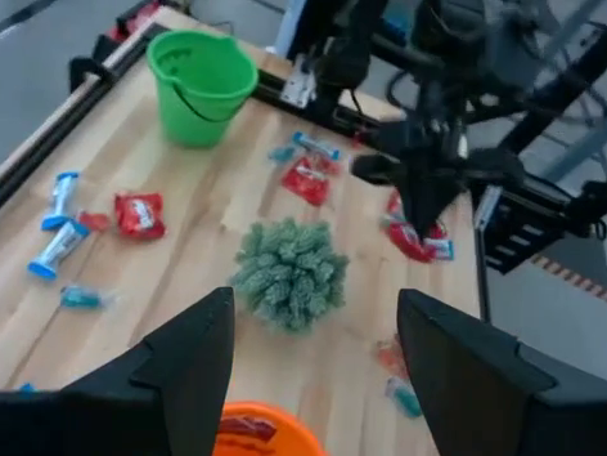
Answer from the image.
### Which one is deeper in the image, the spot at (270, 195) or the spot at (404, 397)?
the spot at (270, 195)

### Am I right that the spot at (446, 161) is closer to the camera than the spot at (587, 135), or not?
yes

### Report the point-to-point distance between the spot at (587, 135) and the spot at (446, 161). Answer in mm.
2413 millimetres

### What is the distance between the spot at (179, 267) and the spot at (174, 267), measured point to point (mm)?
7 millimetres

